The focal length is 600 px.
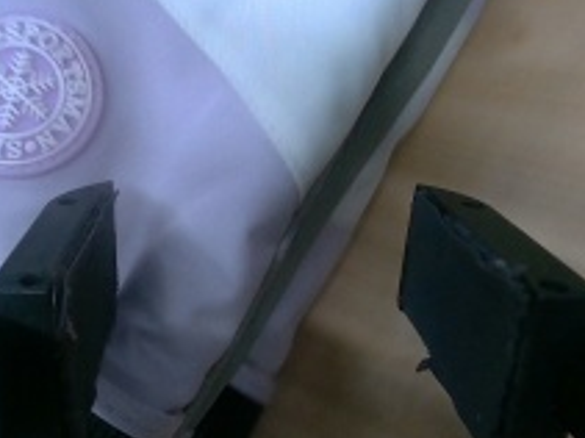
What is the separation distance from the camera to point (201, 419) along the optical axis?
0.129m

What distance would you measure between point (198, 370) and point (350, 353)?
5.2 centimetres

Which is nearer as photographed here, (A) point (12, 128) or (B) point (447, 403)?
(A) point (12, 128)

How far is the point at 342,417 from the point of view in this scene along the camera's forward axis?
13.6 centimetres

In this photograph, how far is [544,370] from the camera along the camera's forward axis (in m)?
0.076

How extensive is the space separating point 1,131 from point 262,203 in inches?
1.74

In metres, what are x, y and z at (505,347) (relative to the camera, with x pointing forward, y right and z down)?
(0.077, 0.025, 0.015)

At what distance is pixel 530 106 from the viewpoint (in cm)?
16.2

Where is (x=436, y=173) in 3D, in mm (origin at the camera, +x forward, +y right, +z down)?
(159, 35, -12)

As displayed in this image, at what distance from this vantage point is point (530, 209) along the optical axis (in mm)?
150

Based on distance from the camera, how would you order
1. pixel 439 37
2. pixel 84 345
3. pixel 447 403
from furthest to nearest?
1. pixel 439 37
2. pixel 447 403
3. pixel 84 345

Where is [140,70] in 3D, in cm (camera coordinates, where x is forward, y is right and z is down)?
(9.8, -2.6, -2.5)

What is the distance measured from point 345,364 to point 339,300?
1.5 centimetres

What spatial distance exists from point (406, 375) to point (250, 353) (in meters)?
0.034

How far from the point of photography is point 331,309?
0.148m

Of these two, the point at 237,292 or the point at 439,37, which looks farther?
the point at 439,37

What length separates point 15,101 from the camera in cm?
9.3

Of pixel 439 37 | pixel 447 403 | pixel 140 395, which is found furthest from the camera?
pixel 439 37

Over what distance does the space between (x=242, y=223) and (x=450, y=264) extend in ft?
0.102

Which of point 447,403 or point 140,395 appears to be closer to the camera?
point 140,395

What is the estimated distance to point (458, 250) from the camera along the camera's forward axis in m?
0.088

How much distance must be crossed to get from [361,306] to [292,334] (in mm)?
18

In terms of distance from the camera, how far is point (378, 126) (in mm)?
154
